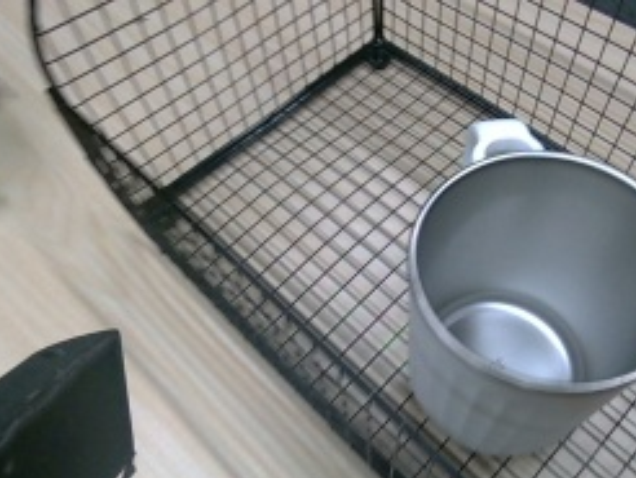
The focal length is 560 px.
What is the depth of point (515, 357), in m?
0.256
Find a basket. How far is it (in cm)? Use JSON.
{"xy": [270, 122], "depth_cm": 35.7}
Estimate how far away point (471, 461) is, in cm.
25.4
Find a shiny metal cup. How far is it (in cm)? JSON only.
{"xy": [554, 277], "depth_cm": 24.7}
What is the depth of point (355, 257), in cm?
31.0
